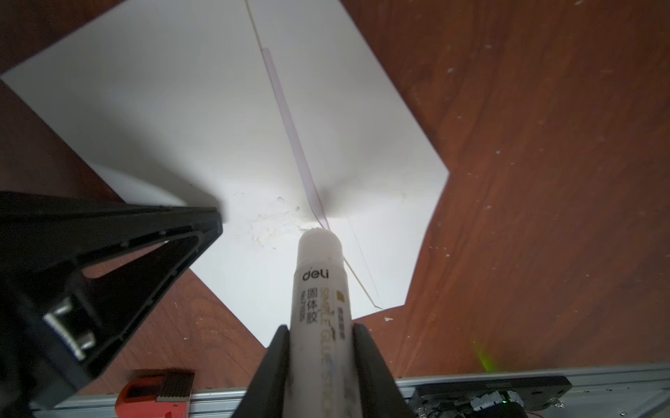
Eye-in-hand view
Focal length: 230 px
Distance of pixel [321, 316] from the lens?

Close to 8 cm.

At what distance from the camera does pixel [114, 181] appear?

I'd say 12 cm.

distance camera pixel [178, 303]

About 17 cm from the camera.

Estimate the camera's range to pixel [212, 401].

Around 26 cm.

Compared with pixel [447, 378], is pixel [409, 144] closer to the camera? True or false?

true

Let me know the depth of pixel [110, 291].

The camera is 11 cm from pixel [110, 291].

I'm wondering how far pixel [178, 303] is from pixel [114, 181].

About 10 cm.

